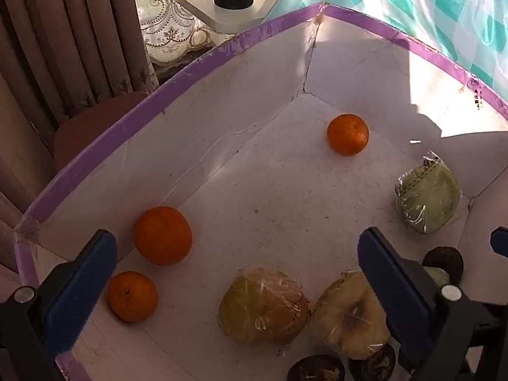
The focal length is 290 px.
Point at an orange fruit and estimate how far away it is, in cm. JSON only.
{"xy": [161, 231], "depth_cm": 20.4}
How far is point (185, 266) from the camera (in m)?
0.22
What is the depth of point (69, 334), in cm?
6.2
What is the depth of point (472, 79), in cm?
19.8
